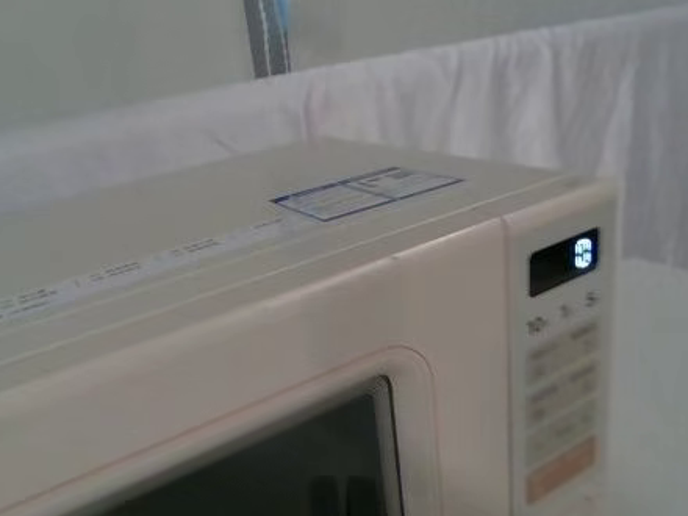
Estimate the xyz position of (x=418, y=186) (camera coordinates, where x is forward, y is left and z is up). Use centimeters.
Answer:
(35.9, -4.2, 4.0)

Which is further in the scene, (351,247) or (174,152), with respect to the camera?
(174,152)

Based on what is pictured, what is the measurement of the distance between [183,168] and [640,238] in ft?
2.461

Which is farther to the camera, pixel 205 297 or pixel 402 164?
pixel 402 164

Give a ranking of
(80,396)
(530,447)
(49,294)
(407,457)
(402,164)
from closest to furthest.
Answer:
1. (80,396)
2. (49,294)
3. (407,457)
4. (530,447)
5. (402,164)

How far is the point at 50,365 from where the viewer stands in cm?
20.1

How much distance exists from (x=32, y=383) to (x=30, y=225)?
9.16 inches

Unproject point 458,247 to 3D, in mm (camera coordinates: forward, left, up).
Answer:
(278, -50, 4)

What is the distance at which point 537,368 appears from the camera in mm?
330

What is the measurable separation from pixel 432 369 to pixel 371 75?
446mm

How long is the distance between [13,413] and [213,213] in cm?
19.7

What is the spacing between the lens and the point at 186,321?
8.79 inches

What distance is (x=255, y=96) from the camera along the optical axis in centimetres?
59.4

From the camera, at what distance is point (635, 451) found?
50.7 centimetres

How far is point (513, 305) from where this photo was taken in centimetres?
30.8

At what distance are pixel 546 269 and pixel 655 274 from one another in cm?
57.8

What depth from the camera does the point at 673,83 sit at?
951 mm

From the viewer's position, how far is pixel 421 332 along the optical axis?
0.906ft

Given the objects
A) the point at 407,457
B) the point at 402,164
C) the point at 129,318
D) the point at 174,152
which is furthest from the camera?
the point at 174,152

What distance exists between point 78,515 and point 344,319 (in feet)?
0.397

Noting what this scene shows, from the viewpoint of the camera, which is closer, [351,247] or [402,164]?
[351,247]

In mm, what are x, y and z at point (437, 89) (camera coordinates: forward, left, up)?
(703, -103, 187)

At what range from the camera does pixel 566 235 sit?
31.8cm
